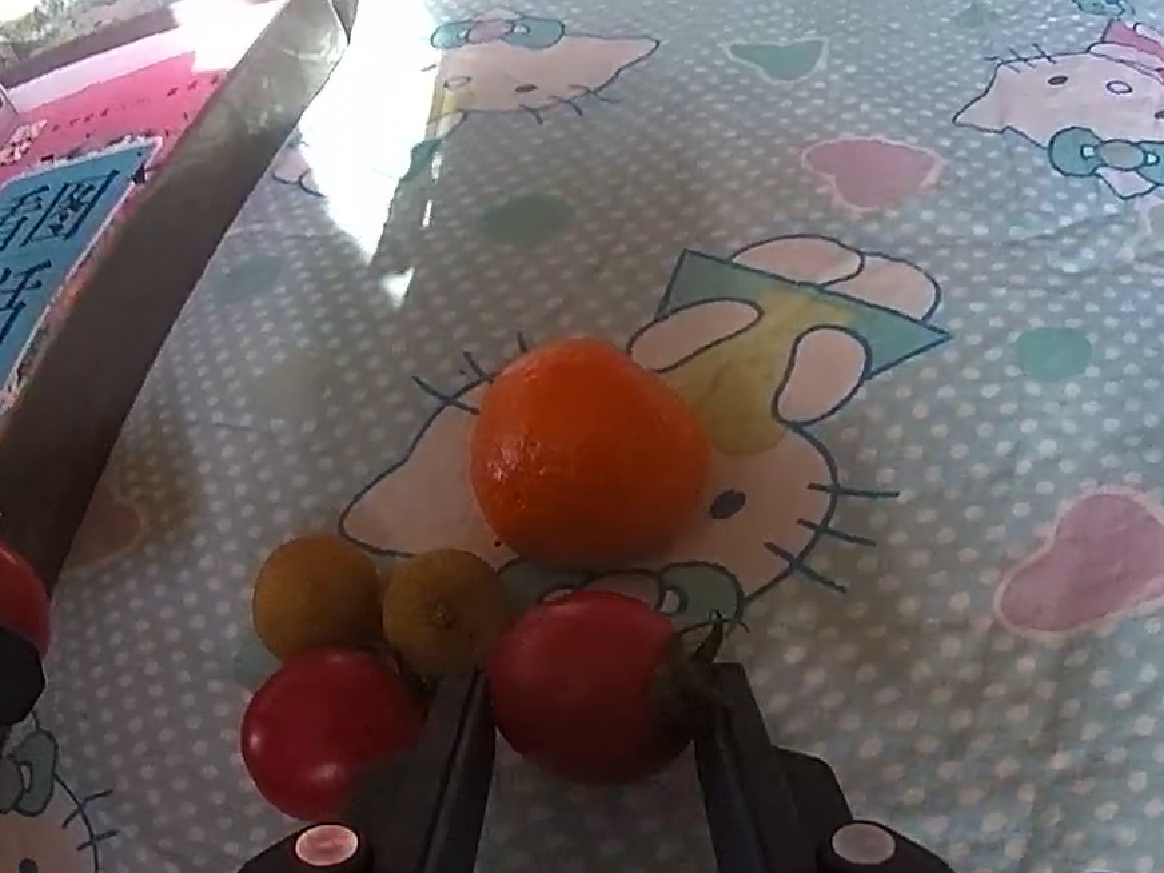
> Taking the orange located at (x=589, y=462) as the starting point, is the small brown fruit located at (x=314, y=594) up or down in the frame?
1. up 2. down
2
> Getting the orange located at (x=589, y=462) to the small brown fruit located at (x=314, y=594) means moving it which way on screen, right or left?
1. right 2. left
2
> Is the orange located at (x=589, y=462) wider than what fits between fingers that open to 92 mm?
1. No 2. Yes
1
